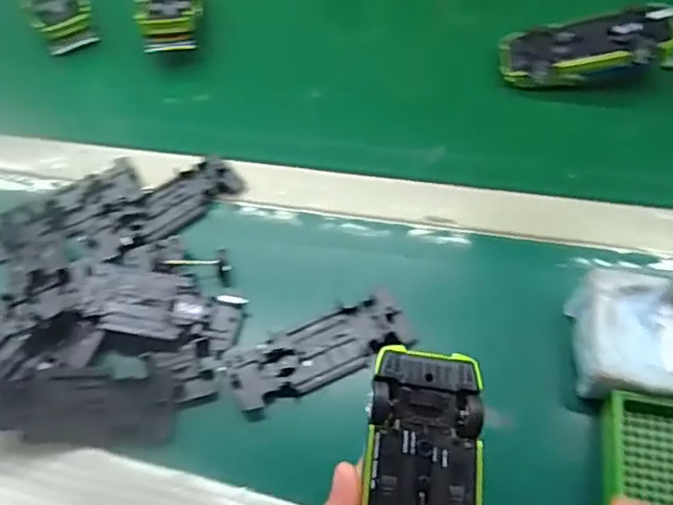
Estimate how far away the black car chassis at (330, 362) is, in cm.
42.6
